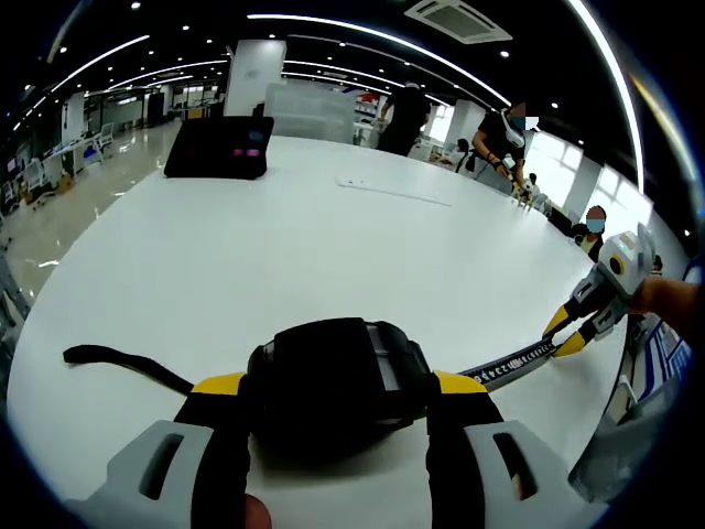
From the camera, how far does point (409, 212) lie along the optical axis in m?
0.442

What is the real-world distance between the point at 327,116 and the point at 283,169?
72.7 centimetres

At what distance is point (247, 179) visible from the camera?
1.329 feet

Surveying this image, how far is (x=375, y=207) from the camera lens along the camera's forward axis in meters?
0.419

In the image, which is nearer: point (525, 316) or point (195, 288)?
point (195, 288)

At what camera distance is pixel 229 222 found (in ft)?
0.927

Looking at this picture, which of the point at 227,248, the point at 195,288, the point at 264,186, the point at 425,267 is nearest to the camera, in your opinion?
the point at 195,288

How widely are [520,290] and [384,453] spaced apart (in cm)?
34.7

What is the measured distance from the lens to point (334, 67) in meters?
4.358

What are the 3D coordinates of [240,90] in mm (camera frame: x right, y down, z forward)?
(-2028, -3380, 3144)

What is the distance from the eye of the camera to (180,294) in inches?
6.90

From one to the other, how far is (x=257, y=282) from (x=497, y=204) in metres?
1.028

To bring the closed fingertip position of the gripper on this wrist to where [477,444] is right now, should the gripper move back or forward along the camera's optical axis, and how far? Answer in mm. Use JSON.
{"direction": "back", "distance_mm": 67}

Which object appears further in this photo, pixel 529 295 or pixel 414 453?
pixel 529 295

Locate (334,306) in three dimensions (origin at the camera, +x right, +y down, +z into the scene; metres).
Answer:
(-0.012, 0.035, 0.211)

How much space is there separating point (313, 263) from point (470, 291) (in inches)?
8.12

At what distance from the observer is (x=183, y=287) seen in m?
0.183

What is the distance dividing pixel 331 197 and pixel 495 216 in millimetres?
574

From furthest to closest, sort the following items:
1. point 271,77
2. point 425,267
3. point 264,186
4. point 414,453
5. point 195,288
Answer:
point 271,77, point 264,186, point 425,267, point 195,288, point 414,453

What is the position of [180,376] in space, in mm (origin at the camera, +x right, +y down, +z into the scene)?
(-118, 77, 120)

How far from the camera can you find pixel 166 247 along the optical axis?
0.219 m

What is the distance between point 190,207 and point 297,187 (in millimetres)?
204

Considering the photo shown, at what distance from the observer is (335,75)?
4.682 metres

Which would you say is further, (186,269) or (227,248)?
(227,248)

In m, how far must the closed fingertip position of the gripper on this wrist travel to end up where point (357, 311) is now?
0.099

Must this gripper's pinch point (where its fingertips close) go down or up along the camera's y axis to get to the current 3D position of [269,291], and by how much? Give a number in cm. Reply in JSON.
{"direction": "up", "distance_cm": 3.7}

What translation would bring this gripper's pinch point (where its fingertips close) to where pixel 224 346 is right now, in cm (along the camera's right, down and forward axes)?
(-9.7, 0.1, 3.7)
